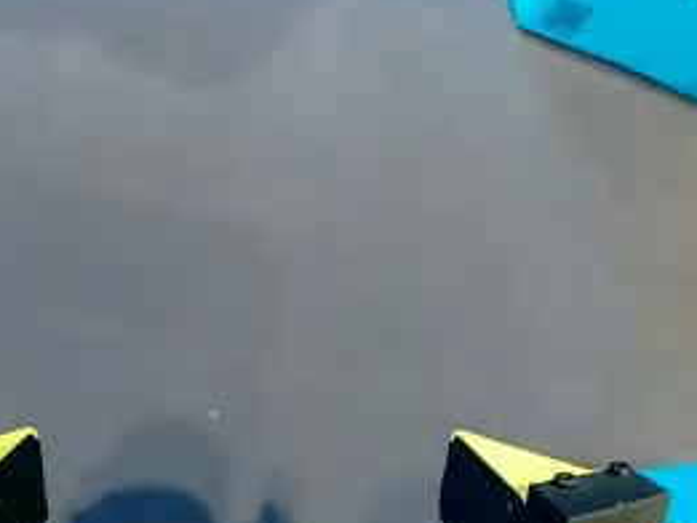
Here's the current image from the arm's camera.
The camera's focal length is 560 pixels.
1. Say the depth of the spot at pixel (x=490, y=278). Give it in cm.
The spot at pixel (x=490, y=278) sits about 39.9 cm away.
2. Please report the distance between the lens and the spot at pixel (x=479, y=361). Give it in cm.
Its depth is about 37.5 cm.
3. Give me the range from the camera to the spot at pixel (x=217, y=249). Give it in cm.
I'd estimate 34.9 cm.
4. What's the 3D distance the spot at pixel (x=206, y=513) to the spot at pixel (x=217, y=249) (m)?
Roughly 0.164 m in a straight line.
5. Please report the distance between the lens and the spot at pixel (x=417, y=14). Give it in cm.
Its depth is about 47.6 cm.
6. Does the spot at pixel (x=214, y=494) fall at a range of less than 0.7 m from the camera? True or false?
true
